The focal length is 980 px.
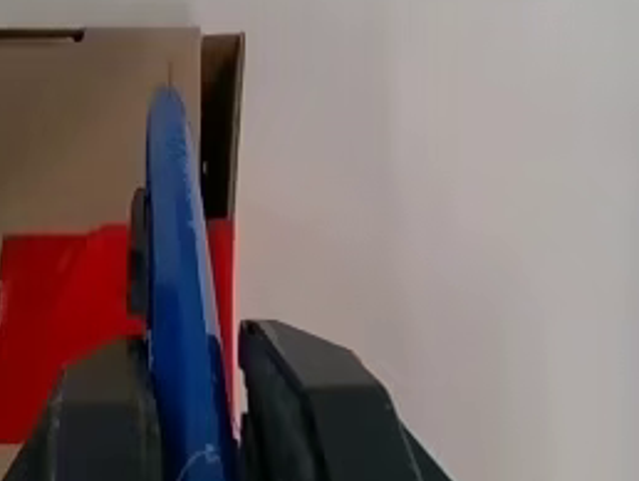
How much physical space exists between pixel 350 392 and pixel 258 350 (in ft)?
0.037

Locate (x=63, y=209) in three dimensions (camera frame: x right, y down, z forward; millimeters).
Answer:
(-52, -6, 192)

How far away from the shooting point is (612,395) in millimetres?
252

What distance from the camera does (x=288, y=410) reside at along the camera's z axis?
0.076 meters

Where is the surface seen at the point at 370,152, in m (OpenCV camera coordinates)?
(0.013, -0.024, 0.278)

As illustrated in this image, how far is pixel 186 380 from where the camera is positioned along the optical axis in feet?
0.269

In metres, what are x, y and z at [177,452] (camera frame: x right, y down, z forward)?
(-0.011, 0.017, 0.075)

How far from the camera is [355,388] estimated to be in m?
0.077

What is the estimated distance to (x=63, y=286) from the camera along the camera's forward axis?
183 mm

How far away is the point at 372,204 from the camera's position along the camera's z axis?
10.63 inches

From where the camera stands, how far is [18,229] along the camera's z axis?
0.622 feet

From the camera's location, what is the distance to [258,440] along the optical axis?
0.079m

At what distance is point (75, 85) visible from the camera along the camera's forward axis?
206 millimetres
